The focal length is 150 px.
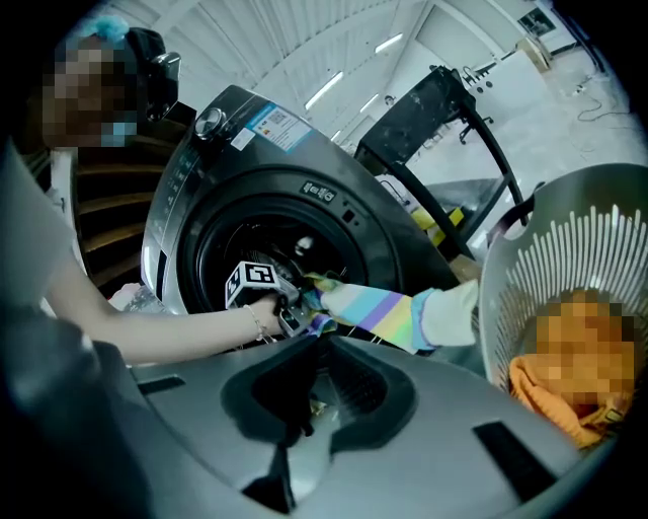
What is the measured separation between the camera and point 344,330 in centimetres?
33.9

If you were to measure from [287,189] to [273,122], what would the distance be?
0.412ft

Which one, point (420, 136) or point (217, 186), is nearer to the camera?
point (217, 186)

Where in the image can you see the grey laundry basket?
(568,265)

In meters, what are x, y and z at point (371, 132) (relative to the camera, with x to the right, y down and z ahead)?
(0.127, -0.372, 0.355)

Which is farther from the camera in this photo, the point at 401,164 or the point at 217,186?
the point at 401,164

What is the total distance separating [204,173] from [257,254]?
538mm

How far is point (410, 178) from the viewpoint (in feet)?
1.326

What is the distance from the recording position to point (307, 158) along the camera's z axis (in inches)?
8.59

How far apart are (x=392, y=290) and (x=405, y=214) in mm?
152

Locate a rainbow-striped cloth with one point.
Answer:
(377, 310)

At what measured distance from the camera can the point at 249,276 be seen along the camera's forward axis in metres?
0.241

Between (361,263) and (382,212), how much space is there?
10.0 cm

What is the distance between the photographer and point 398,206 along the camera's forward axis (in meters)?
0.253

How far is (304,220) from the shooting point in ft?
0.850

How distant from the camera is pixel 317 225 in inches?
10.32

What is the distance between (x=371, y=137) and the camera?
361 mm

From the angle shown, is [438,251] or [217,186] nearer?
[217,186]

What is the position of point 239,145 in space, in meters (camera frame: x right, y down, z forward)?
(-0.151, -0.199, 0.204)
